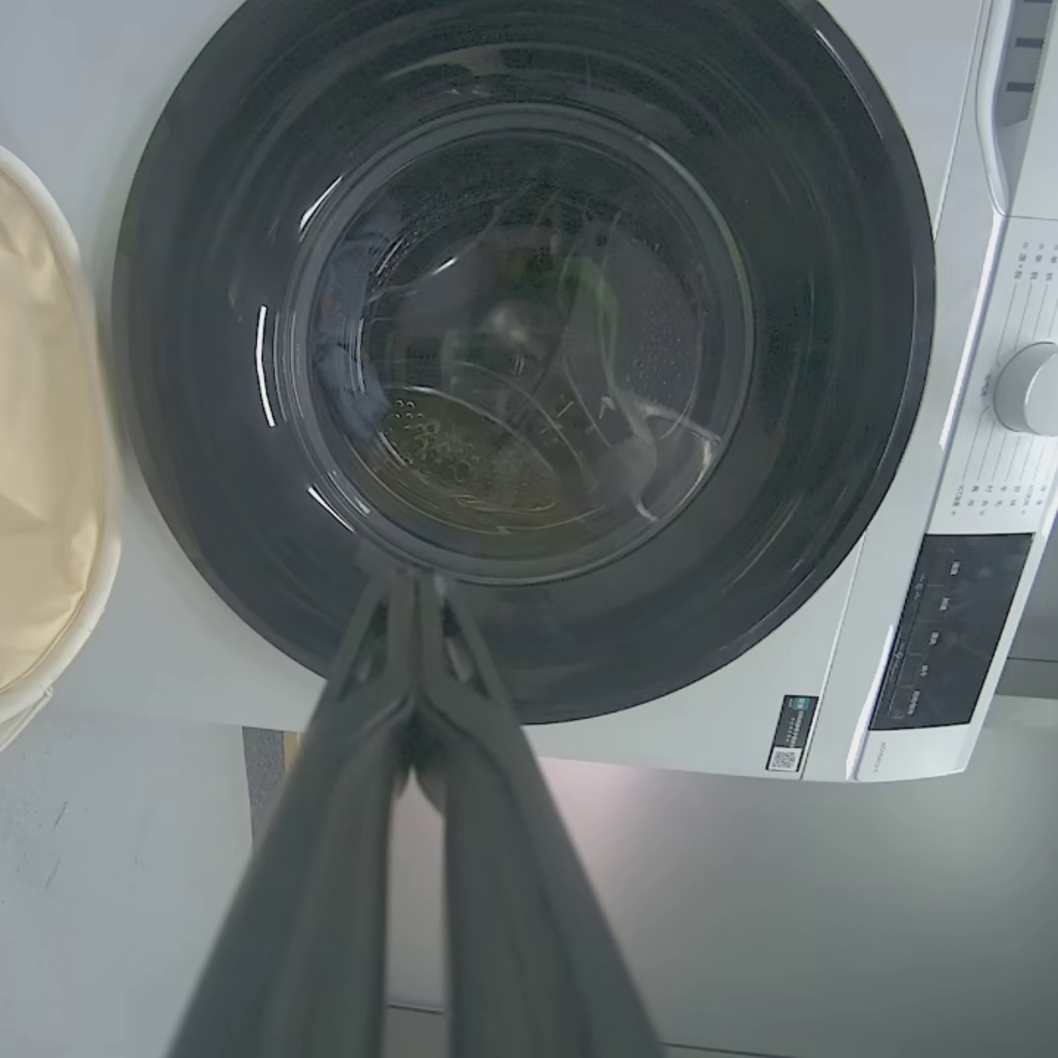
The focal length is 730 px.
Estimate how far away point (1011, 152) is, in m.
0.407
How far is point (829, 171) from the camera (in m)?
0.380
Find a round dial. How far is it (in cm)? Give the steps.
Position in the image: (1041, 390)
Opposite edges: (1029, 433), (1045, 341)
Size in the image = √((1045 − 1029)² + (433 − 341)²) = 93 px
Physical size ≈ 5.6 cm
Depth = focal length × physical size ÷ size in the image = 730 × 5.6 ÷ 93 = 44.0 cm
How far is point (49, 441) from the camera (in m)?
0.453
